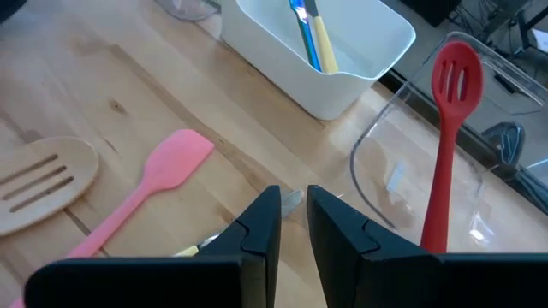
Q1. distance from camera to the blue handle seen at x=310, y=34?
A1. 32.0 cm

Q2. Where along the depth axis is the red slotted spoon seen at x=446, y=136, counting from the camera?
A2. 27.0 cm

Q3. distance from camera to the point at x=216, y=54?
A3. 32.4 cm

Q4. Is the point at x=454, y=142 farther from the camera than the point at x=183, y=250, or is it the other way around?
A4. the point at x=454, y=142

